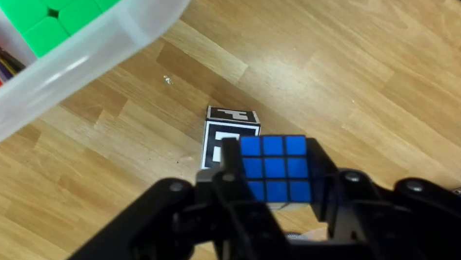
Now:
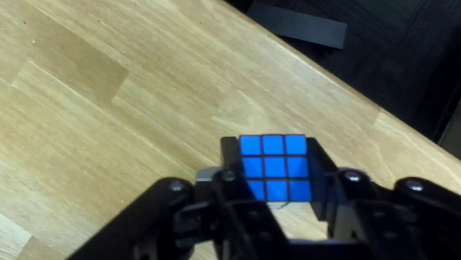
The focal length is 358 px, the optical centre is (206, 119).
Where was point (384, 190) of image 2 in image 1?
on the gripper
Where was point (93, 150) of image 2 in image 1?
[283, 21]
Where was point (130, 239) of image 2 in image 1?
on the gripper
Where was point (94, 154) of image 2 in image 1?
[283, 23]
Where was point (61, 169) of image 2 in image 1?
[266, 32]
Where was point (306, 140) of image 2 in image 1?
on the gripper
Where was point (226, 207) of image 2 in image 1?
on the gripper
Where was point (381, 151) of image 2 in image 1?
[448, 19]
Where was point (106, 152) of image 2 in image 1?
[289, 22]
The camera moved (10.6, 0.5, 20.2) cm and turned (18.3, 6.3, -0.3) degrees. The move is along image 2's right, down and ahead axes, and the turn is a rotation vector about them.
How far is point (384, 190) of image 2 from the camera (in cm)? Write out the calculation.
Same point in image 1: it moves with the camera, so can't triangulate
Estimated depth ≈ 12.7 cm
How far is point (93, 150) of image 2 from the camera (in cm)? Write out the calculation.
Same point in image 1: (283, 21)
Lens distortion: small
With the camera's turn undone = (283, 21) rotated by (-18.3, -6.3, 0.3) degrees = (241, 139)
Disparity in x = 241 - 93 = 148 px
Pixels from centre = 241 - 206 = 35 px
Depth = (focal length × move right - pixels from centre × move ahead) / disparity = (358 × 10.6 - 35 × 20.2) / 148 = (3794.8 - 707) / 148 = 3087.8 / 148 = 20.9 cm
